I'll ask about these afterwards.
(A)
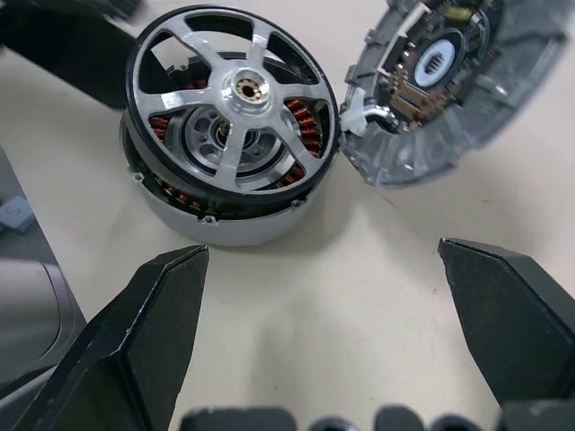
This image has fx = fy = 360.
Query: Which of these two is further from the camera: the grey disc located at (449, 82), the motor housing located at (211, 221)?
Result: motor housing
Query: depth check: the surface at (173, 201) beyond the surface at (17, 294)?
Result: No.
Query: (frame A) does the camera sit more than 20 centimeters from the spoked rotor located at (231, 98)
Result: No.
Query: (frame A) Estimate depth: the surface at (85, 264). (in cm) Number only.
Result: 15.7
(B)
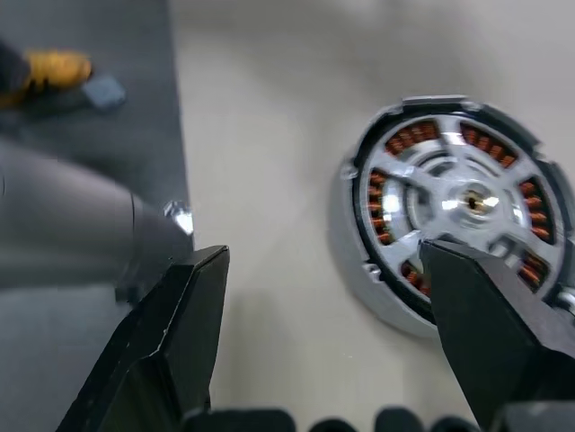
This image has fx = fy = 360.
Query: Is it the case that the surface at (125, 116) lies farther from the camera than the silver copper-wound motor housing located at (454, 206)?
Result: Yes.
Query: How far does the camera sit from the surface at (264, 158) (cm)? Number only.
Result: 15.0
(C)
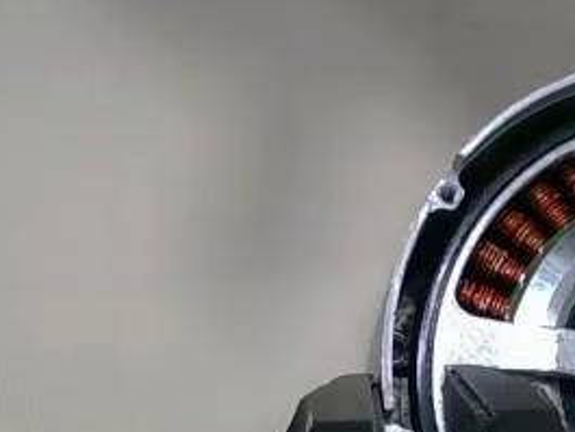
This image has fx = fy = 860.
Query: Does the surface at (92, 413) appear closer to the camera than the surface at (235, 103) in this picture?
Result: Yes.
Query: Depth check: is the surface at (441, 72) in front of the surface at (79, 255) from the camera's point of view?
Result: No.
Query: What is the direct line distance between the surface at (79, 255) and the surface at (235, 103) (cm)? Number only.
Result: 3.5
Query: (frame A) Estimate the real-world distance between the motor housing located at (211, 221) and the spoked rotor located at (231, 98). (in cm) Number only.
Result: 4.7
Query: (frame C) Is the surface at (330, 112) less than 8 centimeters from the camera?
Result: No.
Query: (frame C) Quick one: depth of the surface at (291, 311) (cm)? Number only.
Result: 12.5
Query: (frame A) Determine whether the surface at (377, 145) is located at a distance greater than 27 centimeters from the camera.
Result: No.
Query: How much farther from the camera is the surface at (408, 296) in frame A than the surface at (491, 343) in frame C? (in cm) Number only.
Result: 5.1
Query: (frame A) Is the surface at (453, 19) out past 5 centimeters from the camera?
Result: Yes.
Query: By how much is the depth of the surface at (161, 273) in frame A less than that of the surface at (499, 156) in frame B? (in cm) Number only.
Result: 6.8
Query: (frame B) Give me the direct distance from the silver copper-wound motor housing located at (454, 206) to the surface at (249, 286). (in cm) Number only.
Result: 8.0
